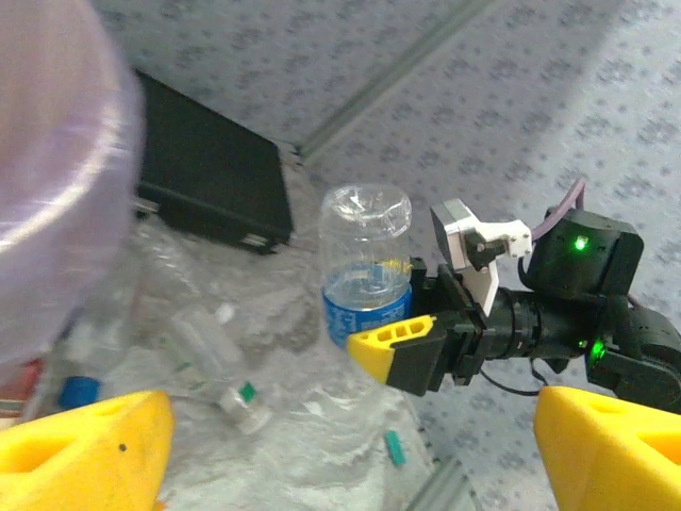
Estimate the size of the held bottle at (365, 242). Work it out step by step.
Physical size ≈ 10.4 cm
Opposite edges: (365, 184), (365, 330)
Size in the image = 330 - 184 = 146 px
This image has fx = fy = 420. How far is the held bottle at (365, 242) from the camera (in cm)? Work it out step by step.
Depth = focal length · physical size / size in the image = 420 · 10.4 / 146 = 29.9 cm
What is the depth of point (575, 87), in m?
0.680
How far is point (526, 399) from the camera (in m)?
0.744
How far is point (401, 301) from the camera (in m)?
0.305
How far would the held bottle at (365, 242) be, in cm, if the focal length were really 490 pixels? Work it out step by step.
Depth = focal length · physical size / size in the image = 490 · 10.4 / 146 = 34.9 cm
